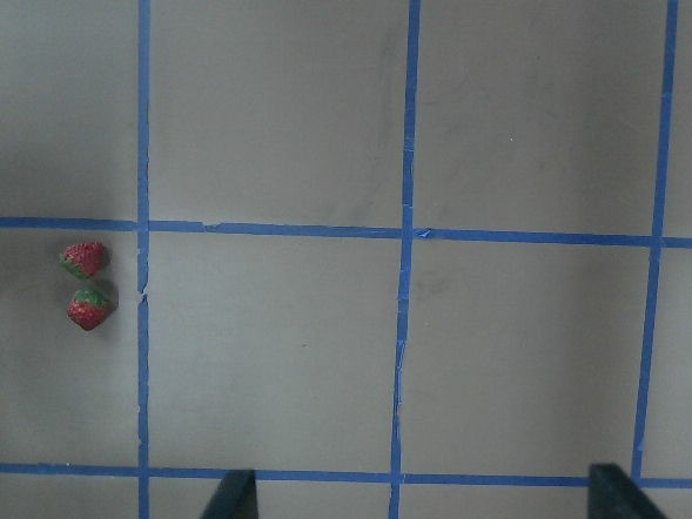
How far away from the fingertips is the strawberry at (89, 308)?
The strawberry at (89, 308) sits 0.417 metres from the gripper's fingertips.

